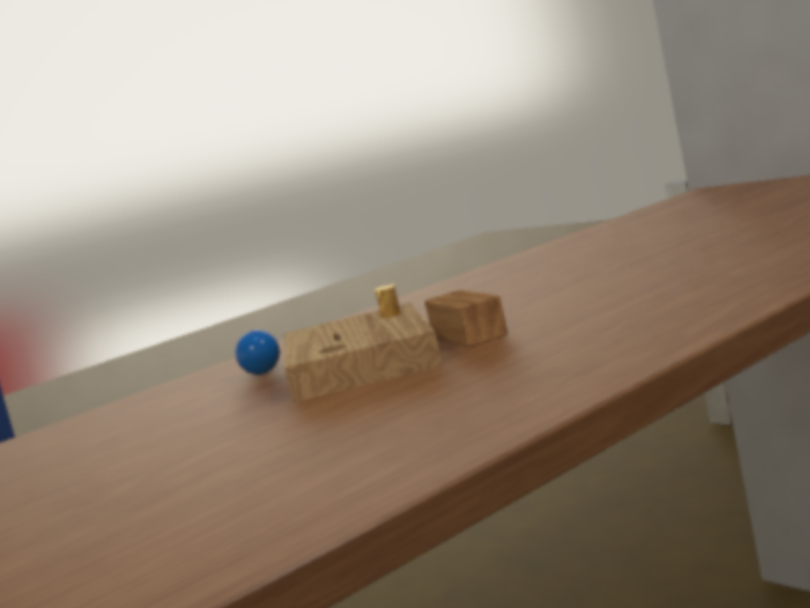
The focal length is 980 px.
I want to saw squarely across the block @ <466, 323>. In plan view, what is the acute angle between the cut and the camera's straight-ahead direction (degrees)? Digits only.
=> 68
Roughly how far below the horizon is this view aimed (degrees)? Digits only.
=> 10
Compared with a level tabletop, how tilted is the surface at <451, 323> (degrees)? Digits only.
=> 89
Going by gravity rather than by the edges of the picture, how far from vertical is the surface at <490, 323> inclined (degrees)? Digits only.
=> 0
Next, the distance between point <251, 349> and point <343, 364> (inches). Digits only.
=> 5.5
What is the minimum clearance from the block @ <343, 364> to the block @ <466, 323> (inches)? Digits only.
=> 0.4
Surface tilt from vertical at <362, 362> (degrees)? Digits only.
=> 1
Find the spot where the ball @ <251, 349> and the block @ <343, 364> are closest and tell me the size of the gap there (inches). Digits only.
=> 0.3
